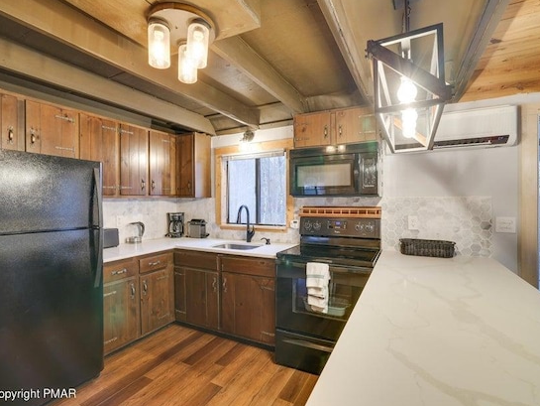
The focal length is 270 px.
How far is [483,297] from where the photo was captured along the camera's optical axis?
124cm

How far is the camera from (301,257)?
2266mm

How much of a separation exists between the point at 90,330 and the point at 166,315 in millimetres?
955

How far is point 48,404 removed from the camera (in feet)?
5.86

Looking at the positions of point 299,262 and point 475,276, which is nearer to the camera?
point 475,276

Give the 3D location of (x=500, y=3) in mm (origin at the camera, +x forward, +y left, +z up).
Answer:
(1095, -940, 811)

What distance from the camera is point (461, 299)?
1214 mm

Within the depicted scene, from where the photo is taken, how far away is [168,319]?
9.54 ft

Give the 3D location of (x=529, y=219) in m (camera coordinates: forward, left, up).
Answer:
(2.05, -1.97, -0.13)

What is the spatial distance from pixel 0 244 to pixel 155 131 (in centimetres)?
187

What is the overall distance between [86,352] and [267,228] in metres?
1.94

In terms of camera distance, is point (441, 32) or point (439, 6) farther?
point (439, 6)

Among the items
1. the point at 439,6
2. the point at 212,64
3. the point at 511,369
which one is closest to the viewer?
the point at 511,369

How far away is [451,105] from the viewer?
7.45 ft

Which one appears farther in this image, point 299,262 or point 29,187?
point 299,262

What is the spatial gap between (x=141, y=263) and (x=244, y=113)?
1883 mm

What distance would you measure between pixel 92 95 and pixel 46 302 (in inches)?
64.7

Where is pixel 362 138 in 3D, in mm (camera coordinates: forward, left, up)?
(2387, -817, 573)

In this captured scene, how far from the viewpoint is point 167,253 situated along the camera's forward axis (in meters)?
2.88

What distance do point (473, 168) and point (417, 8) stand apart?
4.60ft

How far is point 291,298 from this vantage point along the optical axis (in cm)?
230

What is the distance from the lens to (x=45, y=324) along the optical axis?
1.73 metres

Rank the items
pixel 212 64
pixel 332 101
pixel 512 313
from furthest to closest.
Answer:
pixel 332 101, pixel 212 64, pixel 512 313
